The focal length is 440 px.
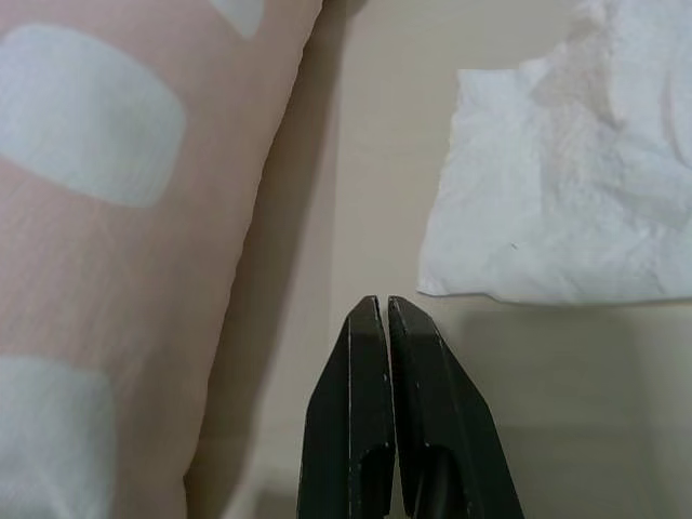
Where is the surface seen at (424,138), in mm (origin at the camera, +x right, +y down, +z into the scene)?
(28, -39, 151)

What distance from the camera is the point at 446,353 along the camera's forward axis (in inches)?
3.15

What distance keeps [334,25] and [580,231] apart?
6.06 inches

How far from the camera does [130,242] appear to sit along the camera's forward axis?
93 mm

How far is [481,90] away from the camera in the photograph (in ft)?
0.48

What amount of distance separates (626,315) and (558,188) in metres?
0.04

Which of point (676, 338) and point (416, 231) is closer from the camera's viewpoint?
point (676, 338)

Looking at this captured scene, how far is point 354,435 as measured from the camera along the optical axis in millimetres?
65

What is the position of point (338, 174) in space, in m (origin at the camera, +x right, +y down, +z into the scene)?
(-0.002, -0.028, 0.159)

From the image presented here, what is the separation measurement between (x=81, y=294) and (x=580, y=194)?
0.11m

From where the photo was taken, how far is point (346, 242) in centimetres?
14.2

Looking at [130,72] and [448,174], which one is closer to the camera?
[130,72]

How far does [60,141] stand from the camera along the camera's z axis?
92mm

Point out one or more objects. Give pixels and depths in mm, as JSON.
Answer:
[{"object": "flat white tissue", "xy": [572, 184], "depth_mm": 111}]

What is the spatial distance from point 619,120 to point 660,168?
0.02m

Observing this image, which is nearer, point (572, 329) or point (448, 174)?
point (572, 329)

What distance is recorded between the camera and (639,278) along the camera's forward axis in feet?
0.32

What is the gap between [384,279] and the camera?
0.13 metres
